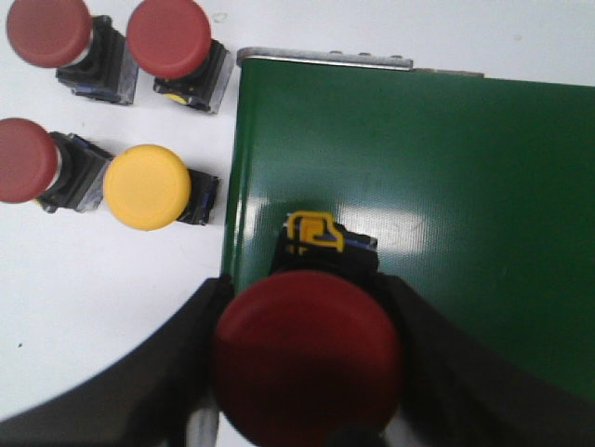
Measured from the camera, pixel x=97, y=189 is 26 cm away.
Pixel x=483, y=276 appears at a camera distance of 21 cm.
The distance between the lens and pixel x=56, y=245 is 28 cm.
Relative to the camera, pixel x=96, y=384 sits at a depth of 7 cm.
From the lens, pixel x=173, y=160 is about 20 cm away.
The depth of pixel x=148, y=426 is 6 cm.
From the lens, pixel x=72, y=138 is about 25 cm away.
